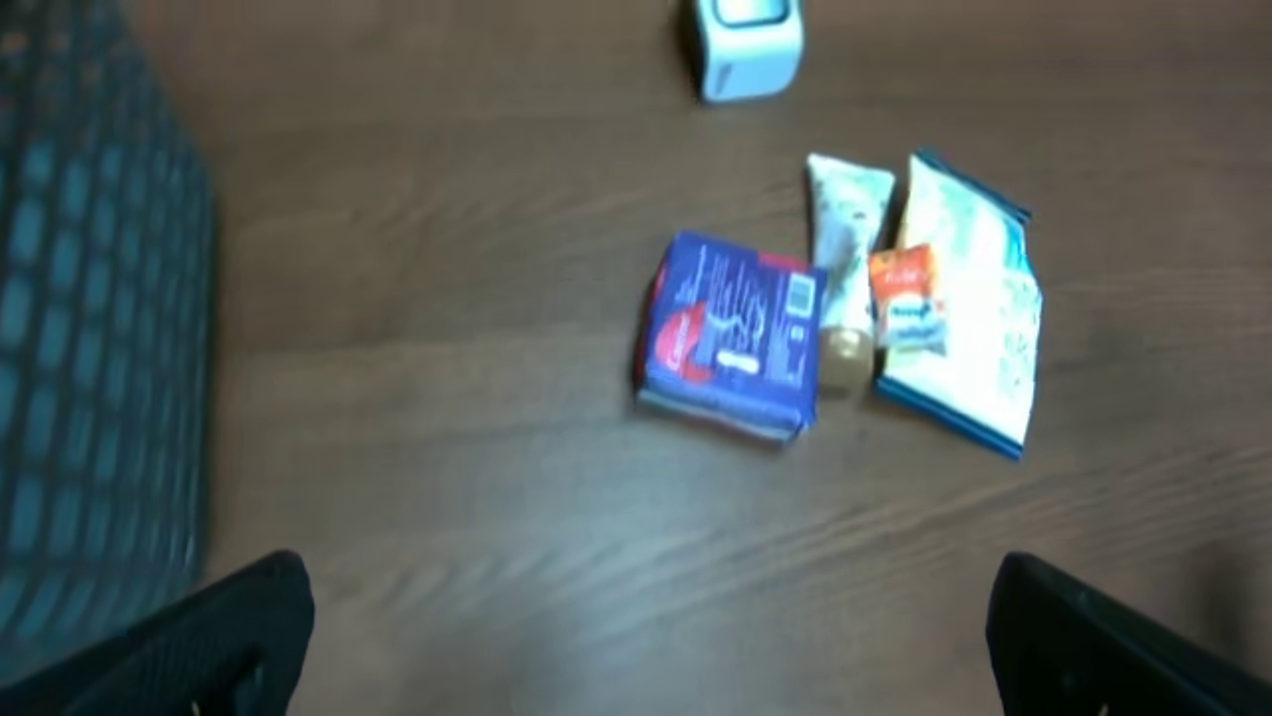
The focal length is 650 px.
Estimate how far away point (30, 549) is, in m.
0.240
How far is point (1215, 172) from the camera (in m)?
0.639
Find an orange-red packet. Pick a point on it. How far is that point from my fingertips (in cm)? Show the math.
Where the fingertips would meet: pixel (632, 588), depth ~ 9.5 cm
Orange-red packet: pixel (911, 327), depth ~ 45.5 cm
Forward = object depth - fingertip depth = 45.5 - 9.5 = 36.0 cm
Right of the fingertips ~ 19.3 cm
Down from the fingertips ~ -5.7 cm
Straight-line distance = sqrt(forward**2 + right**2 + down**2) = sqrt(36.0**2 + 19.3**2 + (-5.7)**2) = 41.2 cm
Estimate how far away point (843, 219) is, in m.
0.513
